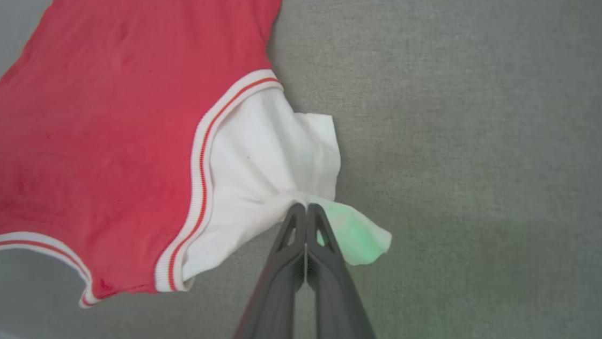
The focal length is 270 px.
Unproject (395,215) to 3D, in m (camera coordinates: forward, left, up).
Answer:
(0.172, -0.060, -0.029)

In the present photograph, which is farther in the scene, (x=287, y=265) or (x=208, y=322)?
(x=208, y=322)

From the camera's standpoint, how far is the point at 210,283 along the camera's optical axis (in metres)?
0.20

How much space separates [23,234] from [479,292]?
36.0 cm

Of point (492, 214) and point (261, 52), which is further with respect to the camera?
point (261, 52)

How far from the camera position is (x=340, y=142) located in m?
0.19

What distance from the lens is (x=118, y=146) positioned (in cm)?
22.9

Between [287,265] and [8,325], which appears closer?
[287,265]

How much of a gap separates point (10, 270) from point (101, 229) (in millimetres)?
141

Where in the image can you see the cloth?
(353,235)

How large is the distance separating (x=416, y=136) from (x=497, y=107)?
56 millimetres

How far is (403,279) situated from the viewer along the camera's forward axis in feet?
0.54

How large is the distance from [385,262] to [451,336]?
53 millimetres

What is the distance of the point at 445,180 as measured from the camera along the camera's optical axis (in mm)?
168

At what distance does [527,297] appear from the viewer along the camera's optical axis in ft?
0.48

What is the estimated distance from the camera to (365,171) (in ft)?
0.60

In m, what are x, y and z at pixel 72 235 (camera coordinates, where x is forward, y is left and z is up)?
(0.217, 0.188, -0.055)

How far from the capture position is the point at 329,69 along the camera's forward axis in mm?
207
